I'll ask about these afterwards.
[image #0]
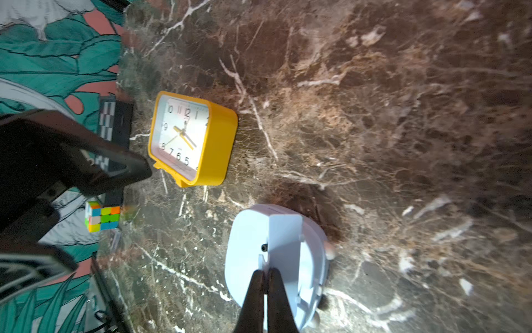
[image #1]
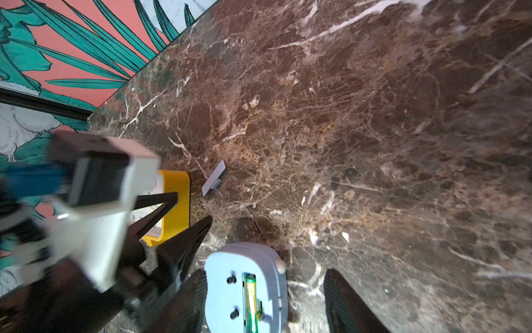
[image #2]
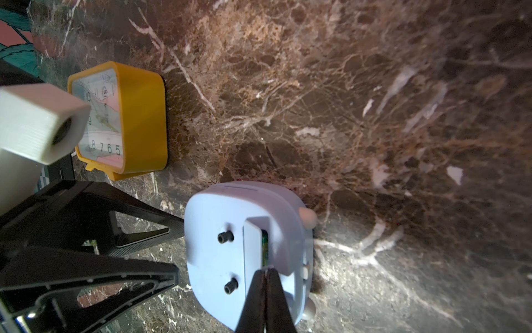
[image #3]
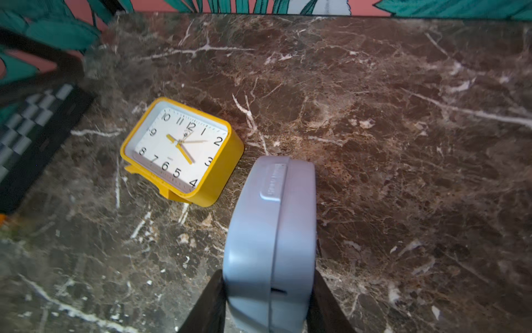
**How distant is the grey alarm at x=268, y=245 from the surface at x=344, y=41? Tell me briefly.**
31 centimetres or so.

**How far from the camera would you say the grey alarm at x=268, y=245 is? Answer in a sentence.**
I'd estimate 7 centimetres.

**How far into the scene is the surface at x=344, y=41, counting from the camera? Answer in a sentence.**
The surface at x=344, y=41 sits about 28 centimetres away.

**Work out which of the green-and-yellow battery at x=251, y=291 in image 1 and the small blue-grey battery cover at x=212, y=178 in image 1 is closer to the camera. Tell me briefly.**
Going with the green-and-yellow battery.

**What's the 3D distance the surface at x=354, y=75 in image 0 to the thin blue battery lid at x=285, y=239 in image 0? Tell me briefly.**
~14 centimetres

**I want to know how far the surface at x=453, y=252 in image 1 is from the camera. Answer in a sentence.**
I'd say 13 centimetres.

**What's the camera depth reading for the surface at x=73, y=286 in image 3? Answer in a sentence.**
It's about 24 centimetres away.

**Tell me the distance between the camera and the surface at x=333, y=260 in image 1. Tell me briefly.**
18 centimetres from the camera.

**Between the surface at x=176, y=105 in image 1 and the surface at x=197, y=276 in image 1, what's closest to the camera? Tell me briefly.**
Should be the surface at x=197, y=276 in image 1.

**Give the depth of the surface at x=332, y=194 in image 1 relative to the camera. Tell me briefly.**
Depth: 18 centimetres.

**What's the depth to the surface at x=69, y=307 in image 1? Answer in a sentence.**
I'd say 12 centimetres.

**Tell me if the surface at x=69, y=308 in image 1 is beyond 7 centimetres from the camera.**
yes

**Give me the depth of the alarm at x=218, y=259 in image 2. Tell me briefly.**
About 12 centimetres.

